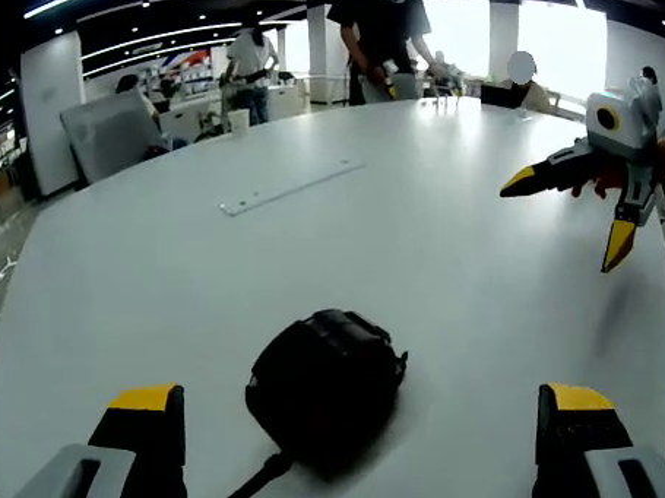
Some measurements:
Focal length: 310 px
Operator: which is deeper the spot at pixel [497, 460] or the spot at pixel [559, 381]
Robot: the spot at pixel [559, 381]
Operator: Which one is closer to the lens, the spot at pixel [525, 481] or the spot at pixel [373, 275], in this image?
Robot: the spot at pixel [525, 481]
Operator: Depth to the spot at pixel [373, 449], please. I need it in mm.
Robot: approximately 173 millimetres
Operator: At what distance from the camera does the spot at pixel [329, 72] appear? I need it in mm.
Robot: approximately 5459 millimetres
